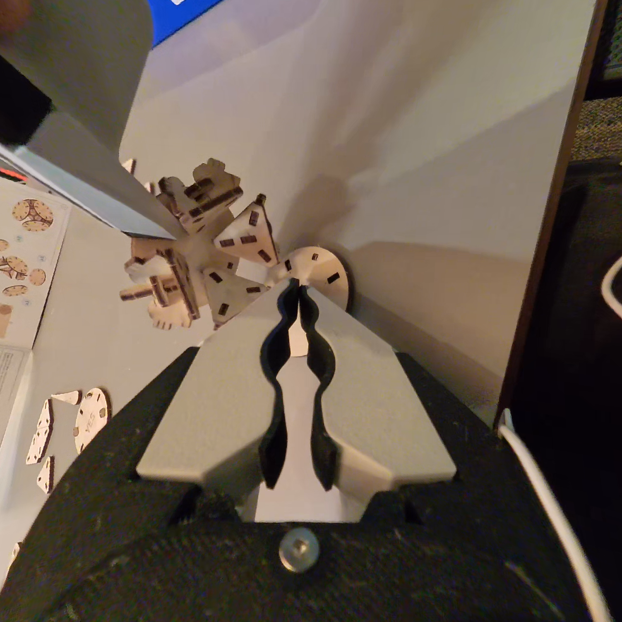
From where the camera is, is the spot at pixel 76,140 the more distant one compared to the round wooden disc seen at 323,275?
No.

Checking: how far is the wooden assembly seen at 201,252 from my camera right now in centimetres? Round it. Answer in a sentence.
The wooden assembly seen at 201,252 lies at roughly 13 centimeters from the camera.

distance from camera to the spot at pixel 140,116 in centimetres? Round it. Answer in a sentence.
The estimated depth of the spot at pixel 140,116 from the camera is 33 centimeters.

The round wooden disc seen at 323,275 is how far from the spot at pixel 347,311 in centimetres? Round it. Answer in a sentence.
The spot at pixel 347,311 and the round wooden disc seen at 323,275 are 2 centimeters apart.

Identify whichever of the spot at pixel 402,60 and the spot at pixel 607,439 lies farther from the camera. Answer in a sentence.
Comparing the spot at pixel 402,60 with the spot at pixel 607,439, the object at greater depth is the spot at pixel 402,60.

At what distance from the camera does the spot at pixel 543,77 appear in centimetres? Round it. Answer in a sentence.
Relative to the camera, the spot at pixel 543,77 sits at a depth of 12 centimeters.

Range to the spot at pixel 63,350 in centimetres? Round it. Answer in a sentence.
The spot at pixel 63,350 appears at a camera distance of 32 centimeters.

I'd like the distance from the camera to the spot at pixel 347,311. In centimetres, please. Round it. Answer in a sentence.
In camera coordinates, the spot at pixel 347,311 has a depth of 15 centimeters.

